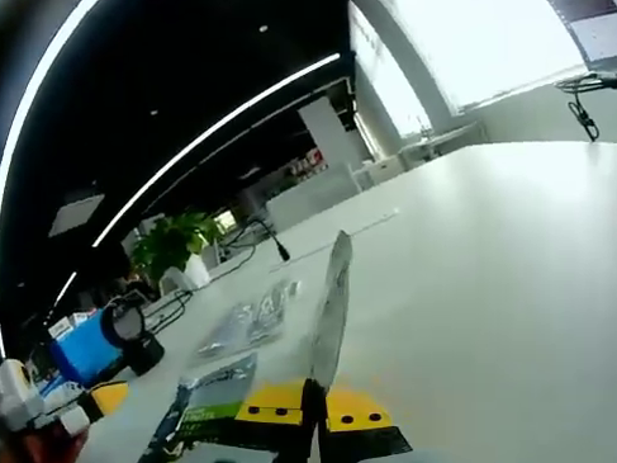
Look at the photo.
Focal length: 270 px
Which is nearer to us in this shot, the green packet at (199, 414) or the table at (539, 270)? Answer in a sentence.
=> In the depth comparison of the green packet at (199, 414) and the table at (539, 270), the closer one is the table.
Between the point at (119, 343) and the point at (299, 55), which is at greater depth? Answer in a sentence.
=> Of the point at (119, 343) and the point at (299, 55), the more distant from the viewpoint is the point at (299, 55).
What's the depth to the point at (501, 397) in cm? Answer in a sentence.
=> The estimated depth of the point at (501, 397) from the camera is 8.7 cm.
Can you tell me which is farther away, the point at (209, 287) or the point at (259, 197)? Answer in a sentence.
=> Between the point at (209, 287) and the point at (259, 197), the object deeper in the scene is the point at (259, 197).
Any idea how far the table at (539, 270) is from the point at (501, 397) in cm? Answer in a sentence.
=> distance from the table at (539, 270) to the point at (501, 397) is roughly 11.1 cm
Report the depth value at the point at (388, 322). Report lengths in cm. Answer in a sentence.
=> The point at (388, 322) has a depth from the camera of 20.1 cm.
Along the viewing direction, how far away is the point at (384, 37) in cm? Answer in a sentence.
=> The camera is separated from the point at (384, 37) by 211.2 cm.
